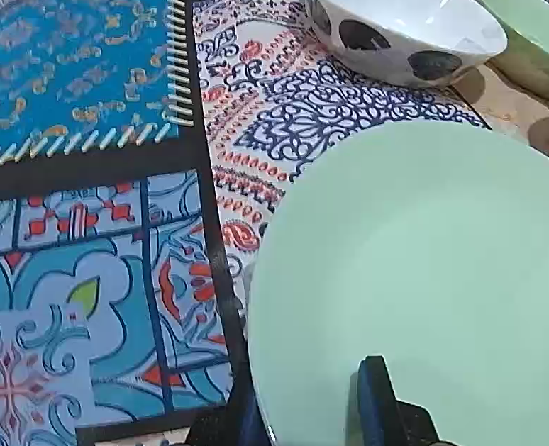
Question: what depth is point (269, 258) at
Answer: It's 12.5 centimetres away.

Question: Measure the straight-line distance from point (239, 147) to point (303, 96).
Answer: I'd say 4.6 centimetres.

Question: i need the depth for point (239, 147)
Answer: Approximately 20.3 centimetres.

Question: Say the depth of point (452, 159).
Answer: 15.8 centimetres from the camera.

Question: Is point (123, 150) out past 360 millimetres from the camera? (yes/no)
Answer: no

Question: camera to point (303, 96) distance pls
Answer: The depth is 21.9 centimetres.

